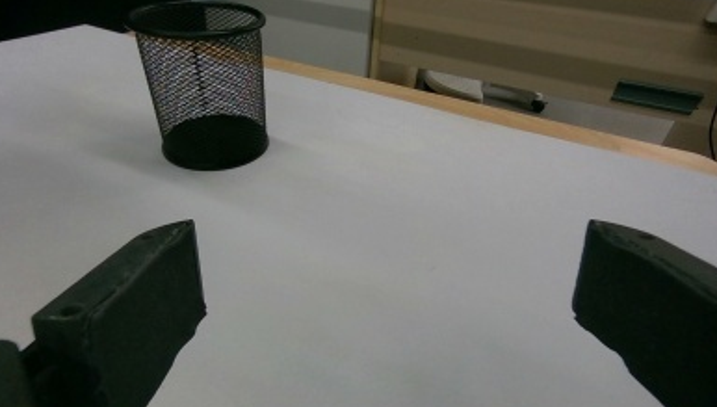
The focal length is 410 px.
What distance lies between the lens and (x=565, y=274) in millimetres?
235

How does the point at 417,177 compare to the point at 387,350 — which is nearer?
the point at 387,350

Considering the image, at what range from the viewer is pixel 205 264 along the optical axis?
0.221 meters

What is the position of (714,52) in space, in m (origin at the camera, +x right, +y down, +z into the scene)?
(0.941, -0.398, 1.090)

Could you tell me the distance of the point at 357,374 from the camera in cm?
17.6

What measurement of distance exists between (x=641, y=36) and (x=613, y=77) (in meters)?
0.124

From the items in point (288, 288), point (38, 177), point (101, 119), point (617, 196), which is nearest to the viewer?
point (288, 288)

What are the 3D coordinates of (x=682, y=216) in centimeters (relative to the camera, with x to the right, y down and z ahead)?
(23.0, 0.9, 28.9)

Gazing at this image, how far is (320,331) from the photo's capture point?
7.54 inches

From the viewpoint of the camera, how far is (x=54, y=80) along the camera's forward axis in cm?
41.1

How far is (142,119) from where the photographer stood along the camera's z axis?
1.161 ft

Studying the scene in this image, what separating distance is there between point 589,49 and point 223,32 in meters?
1.284

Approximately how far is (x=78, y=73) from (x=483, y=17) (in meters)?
1.193

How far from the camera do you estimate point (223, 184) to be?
28.3 centimetres

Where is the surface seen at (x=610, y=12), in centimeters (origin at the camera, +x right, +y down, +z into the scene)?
(70.0, -53.3, 113.8)

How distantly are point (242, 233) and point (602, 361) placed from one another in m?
0.201

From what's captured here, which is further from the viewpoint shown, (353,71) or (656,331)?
(353,71)

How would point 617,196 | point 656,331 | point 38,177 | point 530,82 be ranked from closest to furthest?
point 656,331 < point 38,177 < point 617,196 < point 530,82

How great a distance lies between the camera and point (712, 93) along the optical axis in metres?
1.140

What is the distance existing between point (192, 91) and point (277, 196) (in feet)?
0.288

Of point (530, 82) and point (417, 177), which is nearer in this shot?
point (417, 177)

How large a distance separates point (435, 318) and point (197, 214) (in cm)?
15.9

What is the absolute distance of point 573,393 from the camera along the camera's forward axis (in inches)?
6.91
